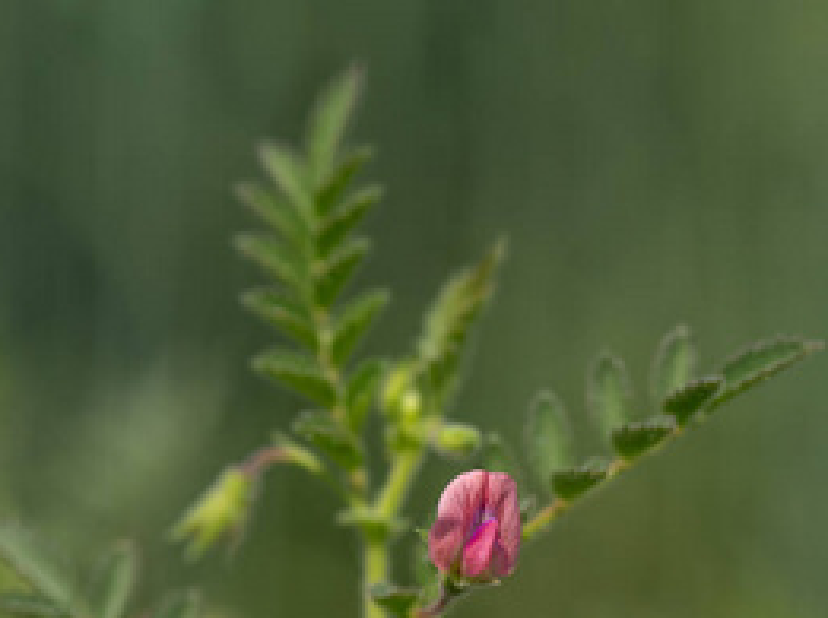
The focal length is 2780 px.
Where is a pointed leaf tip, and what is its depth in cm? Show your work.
Location: (331, 122)
Edges: (312, 179), (353, 68)
Apparent size = √((353 - 312)² + (179 - 68)²) = 118 px
True size ≈ 1.2 cm
Depth = focal length · true size / apparent size = 2780 · 1.2 / 118 = 28.3 cm
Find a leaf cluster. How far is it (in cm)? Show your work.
Location: (318, 274)
Edges: (325, 90), (328, 457)
Apparent size = √((328 - 325)² + (457 - 90)²) = 367 px
True size ≈ 3.7 cm
Depth = focal length · true size / apparent size = 2780 · 3.7 / 367 = 28.0 cm
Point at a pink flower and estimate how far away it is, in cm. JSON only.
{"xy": [477, 527], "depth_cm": 23.7}
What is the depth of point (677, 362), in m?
0.272
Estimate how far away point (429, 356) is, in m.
0.267
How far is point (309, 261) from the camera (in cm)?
27.8
